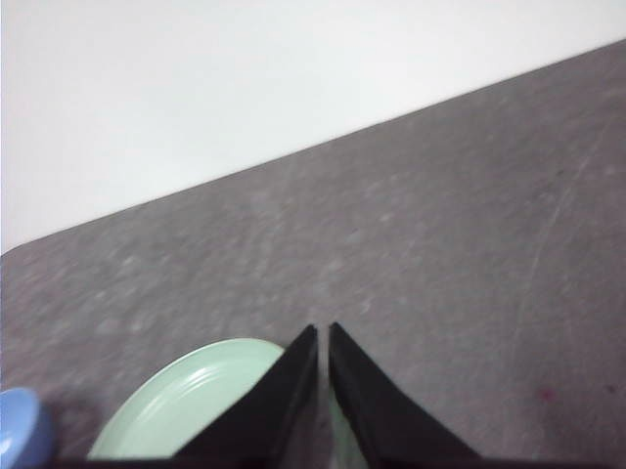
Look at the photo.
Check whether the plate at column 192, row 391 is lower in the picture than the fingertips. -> Yes.
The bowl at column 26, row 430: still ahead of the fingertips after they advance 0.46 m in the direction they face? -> No.
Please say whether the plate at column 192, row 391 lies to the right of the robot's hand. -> No.
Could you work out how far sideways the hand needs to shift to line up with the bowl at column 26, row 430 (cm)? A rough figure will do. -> 25 cm left or so.
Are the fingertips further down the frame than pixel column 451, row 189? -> Yes.
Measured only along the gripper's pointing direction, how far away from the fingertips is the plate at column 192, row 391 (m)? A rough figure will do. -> 0.22 m or so.
